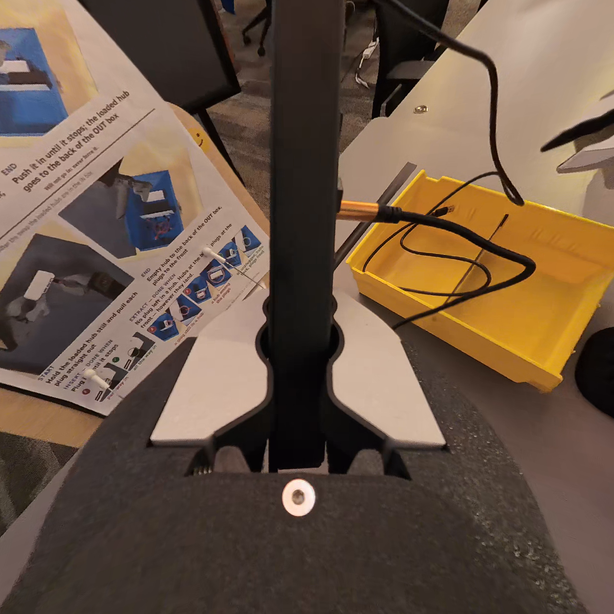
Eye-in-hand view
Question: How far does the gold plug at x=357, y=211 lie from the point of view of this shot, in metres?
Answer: 0.116 m

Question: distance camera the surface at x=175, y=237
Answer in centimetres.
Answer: 28.8 cm

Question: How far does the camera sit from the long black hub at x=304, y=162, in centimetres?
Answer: 8.1 cm

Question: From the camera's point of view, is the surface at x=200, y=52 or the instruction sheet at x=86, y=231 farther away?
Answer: The surface at x=200, y=52

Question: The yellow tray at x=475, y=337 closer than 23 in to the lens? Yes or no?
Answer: Yes

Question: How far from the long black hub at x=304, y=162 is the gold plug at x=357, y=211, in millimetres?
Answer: 42 mm

